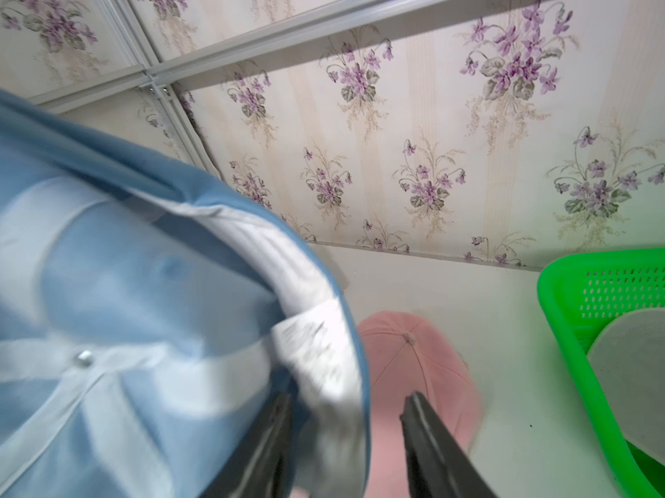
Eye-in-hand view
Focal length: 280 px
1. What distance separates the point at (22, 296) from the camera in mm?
Somewhere near 77mm.
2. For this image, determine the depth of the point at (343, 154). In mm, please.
Maybe 534mm.
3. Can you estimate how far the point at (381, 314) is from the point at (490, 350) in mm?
168mm or so.
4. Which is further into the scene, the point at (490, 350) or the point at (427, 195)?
The more distant is the point at (427, 195).
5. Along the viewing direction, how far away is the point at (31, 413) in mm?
It's 99mm away.
